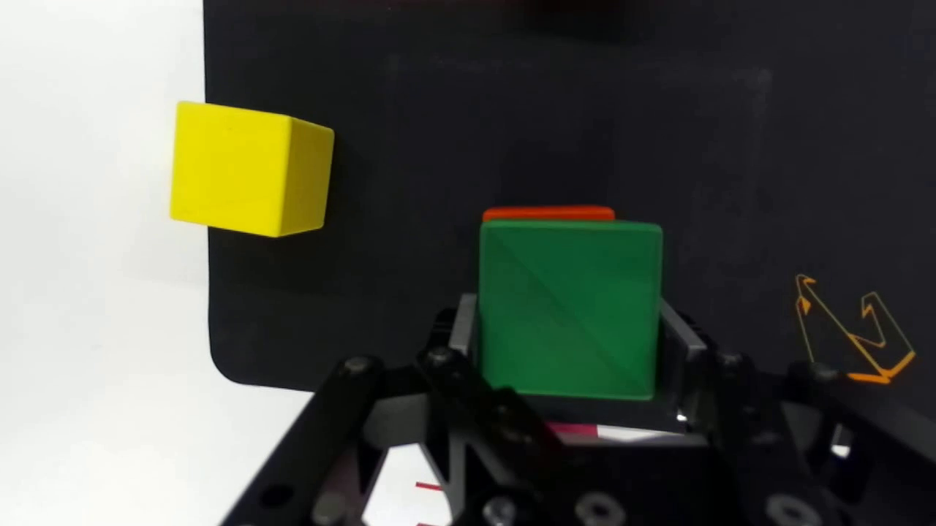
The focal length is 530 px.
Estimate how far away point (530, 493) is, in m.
0.08
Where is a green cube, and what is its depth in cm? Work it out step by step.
Position in the image: (570, 293)
Edge pixels: (479, 306), (659, 311)
Apparent size = sqrt((659 - 479)**2 + (311 - 306)**2) = 180 px
Physical size ~ 5.1 cm
Depth = focal length * physical size / apparent size = 530 * 5.1 / 180 = 15.0 cm
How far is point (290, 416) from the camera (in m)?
0.29
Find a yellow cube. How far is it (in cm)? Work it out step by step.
Position in the image: (230, 169)
Edge pixels: (173, 161), (329, 183)
Apparent size = sqrt((329 - 173)**2 + (183 - 161)**2) = 158 px
Physical size ~ 6.6 cm
Depth = focal length * physical size / apparent size = 530 * 6.6 / 158 = 22.1 cm
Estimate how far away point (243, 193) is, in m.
0.22
